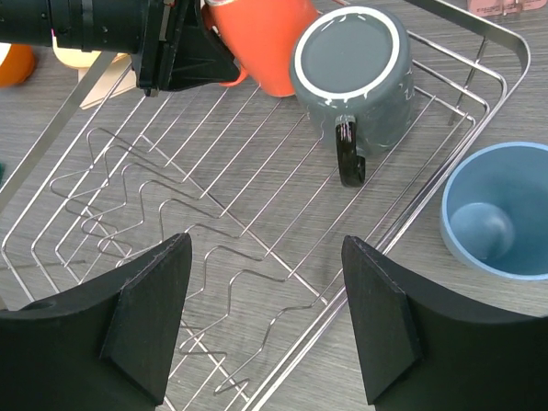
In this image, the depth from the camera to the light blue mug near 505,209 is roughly 0.286 metres.
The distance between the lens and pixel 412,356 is 0.075 metres.
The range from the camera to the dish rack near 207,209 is 0.384 metres.
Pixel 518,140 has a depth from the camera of 0.297 metres.
